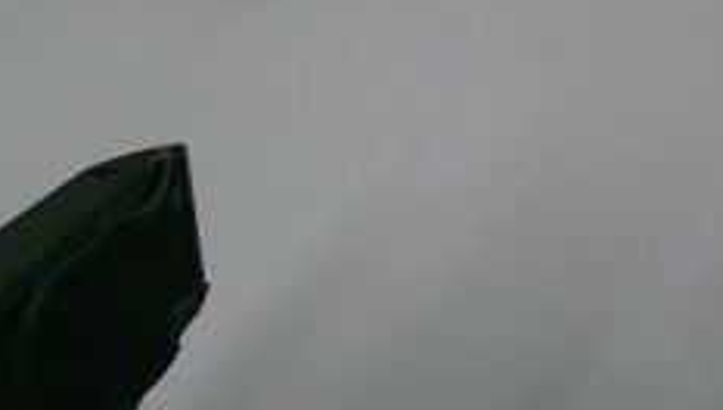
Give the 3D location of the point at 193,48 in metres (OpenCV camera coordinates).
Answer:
(-0.056, -0.054, 0.239)

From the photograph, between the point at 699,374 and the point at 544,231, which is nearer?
the point at 699,374

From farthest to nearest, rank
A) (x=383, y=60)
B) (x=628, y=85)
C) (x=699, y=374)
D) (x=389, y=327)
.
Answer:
(x=383, y=60) > (x=628, y=85) > (x=389, y=327) > (x=699, y=374)

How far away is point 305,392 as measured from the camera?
0.513ft

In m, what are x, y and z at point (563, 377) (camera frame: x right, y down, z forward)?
(0.043, 0.037, 0.141)

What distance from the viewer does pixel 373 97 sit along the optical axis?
0.670 feet

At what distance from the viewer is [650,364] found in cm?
13.8

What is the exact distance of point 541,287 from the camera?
0.507 ft

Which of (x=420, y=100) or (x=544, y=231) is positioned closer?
(x=544, y=231)

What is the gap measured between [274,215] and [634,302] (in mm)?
96

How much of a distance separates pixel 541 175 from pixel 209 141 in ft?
0.33

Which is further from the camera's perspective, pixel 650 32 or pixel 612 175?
pixel 650 32

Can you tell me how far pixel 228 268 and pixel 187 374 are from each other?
0.091 ft

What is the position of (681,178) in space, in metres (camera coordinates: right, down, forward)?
(0.081, -0.006, 0.160)

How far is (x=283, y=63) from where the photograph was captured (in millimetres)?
223

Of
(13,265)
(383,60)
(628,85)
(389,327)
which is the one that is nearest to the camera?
(13,265)

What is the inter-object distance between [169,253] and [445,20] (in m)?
0.15

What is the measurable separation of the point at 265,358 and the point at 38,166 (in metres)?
0.11

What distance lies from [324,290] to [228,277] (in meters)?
0.03

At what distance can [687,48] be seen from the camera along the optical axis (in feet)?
0.60

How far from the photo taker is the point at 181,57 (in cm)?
23.8

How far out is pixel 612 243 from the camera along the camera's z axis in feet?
0.51

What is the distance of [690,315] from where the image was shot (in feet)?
0.46
